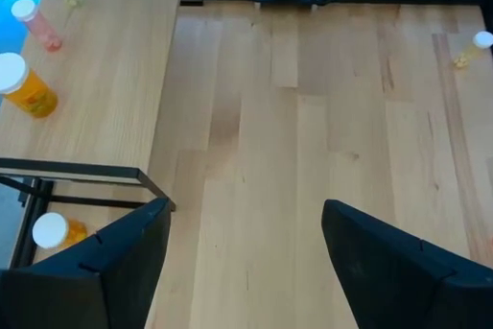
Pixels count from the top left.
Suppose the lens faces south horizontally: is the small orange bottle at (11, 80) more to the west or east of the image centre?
east

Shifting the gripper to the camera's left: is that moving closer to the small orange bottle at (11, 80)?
yes

